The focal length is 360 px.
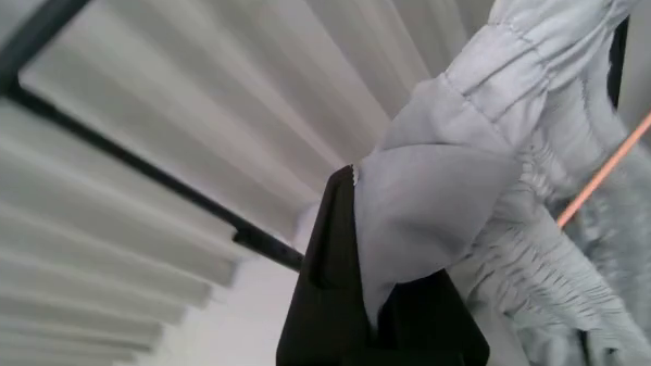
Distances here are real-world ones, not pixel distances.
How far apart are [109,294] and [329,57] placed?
126.1 centimetres

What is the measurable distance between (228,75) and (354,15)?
41.7 centimetres

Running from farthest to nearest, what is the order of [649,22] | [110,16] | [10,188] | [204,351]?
[204,351]
[649,22]
[10,188]
[110,16]

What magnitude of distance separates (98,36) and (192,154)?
41.3 centimetres

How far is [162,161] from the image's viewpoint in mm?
1097

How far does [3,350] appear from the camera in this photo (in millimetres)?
1391

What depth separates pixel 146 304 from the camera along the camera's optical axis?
152.8cm

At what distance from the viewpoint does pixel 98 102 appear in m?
0.94

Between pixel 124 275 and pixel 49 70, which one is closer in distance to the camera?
pixel 49 70

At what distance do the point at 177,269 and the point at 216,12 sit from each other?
988 mm

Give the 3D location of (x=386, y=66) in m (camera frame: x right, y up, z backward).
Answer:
(0.211, 0.401, -1.221)

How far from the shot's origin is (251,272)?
156.4 cm

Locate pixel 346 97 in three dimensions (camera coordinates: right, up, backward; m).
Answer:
(0.073, 0.301, -1.245)

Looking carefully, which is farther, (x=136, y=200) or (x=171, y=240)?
(x=171, y=240)

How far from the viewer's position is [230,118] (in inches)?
44.14

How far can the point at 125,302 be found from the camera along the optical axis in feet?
4.83

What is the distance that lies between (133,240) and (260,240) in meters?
0.85

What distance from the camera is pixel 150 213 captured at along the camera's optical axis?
124.7cm

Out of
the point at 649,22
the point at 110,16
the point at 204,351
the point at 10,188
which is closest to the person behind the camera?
the point at 110,16

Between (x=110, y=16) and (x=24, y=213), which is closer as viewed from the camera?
(x=110, y=16)

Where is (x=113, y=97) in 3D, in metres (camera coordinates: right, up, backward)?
(-0.571, 0.231, -0.953)

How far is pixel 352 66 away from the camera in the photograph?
3.729 feet

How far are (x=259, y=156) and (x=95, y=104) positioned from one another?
0.51m
